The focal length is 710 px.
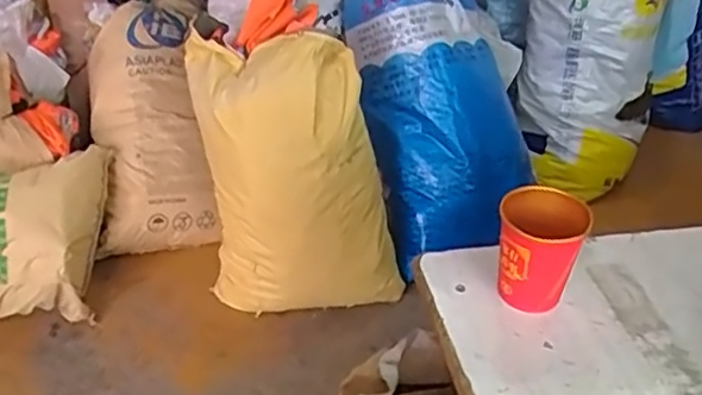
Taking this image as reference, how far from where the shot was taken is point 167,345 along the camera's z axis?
153.8cm

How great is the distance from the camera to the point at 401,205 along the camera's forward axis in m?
1.659

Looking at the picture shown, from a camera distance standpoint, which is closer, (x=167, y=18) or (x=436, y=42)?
(x=436, y=42)

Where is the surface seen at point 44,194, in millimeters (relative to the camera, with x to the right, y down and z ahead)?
(-646, -6, 1489)

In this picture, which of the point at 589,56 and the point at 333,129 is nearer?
the point at 333,129

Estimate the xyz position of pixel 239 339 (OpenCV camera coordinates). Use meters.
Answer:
(-0.247, 0.315, 1.566)

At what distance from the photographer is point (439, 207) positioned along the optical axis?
63.93 inches

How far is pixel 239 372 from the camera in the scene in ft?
4.858

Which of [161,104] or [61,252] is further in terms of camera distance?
[161,104]

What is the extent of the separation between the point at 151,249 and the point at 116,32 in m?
0.541

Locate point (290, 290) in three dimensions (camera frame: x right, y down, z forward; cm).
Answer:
(-12.6, 19.6, 148.0)

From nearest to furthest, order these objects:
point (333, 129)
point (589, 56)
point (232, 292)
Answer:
point (333, 129) < point (232, 292) < point (589, 56)

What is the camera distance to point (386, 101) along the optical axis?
1657mm

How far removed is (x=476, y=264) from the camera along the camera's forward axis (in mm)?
630

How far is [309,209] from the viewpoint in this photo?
4.738ft

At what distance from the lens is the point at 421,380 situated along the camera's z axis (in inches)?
27.28

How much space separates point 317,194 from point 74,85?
2.649 feet

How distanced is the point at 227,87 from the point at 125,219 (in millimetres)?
447

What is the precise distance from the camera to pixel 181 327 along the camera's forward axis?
5.197 feet

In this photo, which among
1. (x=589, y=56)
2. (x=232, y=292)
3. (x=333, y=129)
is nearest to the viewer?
(x=333, y=129)

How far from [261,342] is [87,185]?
1.791ft

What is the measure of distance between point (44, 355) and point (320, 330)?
581 millimetres

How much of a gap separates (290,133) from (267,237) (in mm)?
218
